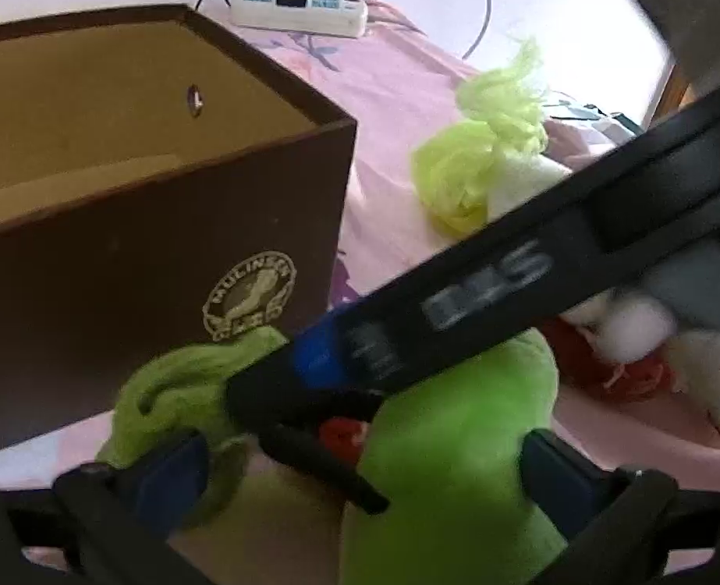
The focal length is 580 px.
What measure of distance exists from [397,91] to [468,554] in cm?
49.8

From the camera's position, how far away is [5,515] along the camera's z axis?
0.075 meters

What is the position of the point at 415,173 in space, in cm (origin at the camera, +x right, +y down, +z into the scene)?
(3.4, -7.3, 35.2)

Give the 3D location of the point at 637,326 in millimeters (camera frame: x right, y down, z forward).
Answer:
(67, 8, 129)

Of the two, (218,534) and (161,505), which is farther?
(218,534)

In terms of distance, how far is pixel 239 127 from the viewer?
0.966 ft

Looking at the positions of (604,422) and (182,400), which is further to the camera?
(604,422)

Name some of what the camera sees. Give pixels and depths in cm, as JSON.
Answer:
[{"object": "brown cardboard box", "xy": [45, 262], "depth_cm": 15.3}, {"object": "bright green plush toy", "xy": [451, 473], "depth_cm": 12.6}, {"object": "power strip", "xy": [299, 17], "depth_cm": 63.1}]

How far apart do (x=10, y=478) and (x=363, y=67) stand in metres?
0.519

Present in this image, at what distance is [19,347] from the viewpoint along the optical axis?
0.548ft

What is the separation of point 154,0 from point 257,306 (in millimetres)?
590

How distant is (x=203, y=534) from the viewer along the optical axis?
0.193 metres

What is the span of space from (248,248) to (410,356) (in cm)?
12.2

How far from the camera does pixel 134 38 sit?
0.318 metres

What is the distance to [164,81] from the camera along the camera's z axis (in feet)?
1.131

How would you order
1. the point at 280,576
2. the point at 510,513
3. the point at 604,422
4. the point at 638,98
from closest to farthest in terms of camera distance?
the point at 510,513, the point at 280,576, the point at 604,422, the point at 638,98

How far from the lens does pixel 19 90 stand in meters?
0.291

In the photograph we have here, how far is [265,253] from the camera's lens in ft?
0.726
